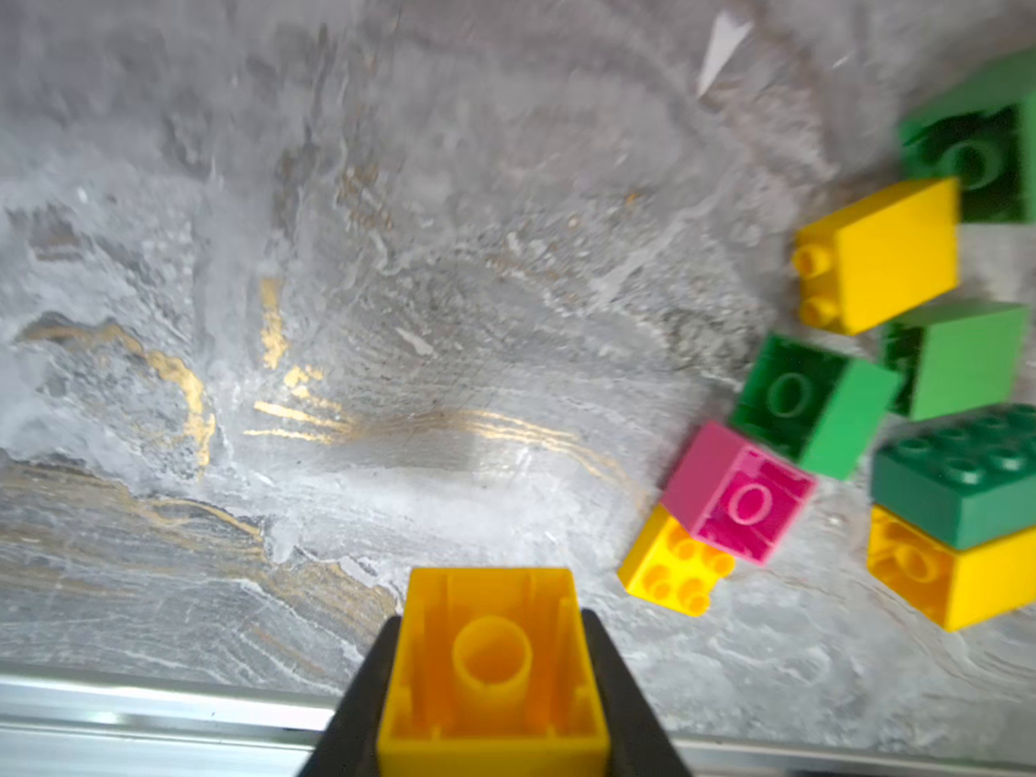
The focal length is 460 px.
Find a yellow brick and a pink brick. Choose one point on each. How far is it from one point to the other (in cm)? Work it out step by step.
Yellow brick: at (876, 255), depth ≈ 13.4 cm
Pink brick: at (733, 494), depth ≈ 14.3 cm
Gap in the image plane ≈ 7.6 cm
Depth gap = 14.3 - 13.4 = 0.9 cm
Straight-line distance = sqrt(gap in the image plane^2 + depth gap^2) = sqrt(7.6^2 + 0.9^2) = 7.7 cm
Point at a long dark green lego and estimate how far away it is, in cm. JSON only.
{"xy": [977, 479], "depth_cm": 15.0}
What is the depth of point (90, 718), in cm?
15.1
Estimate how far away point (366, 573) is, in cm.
15.3
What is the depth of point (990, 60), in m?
0.140
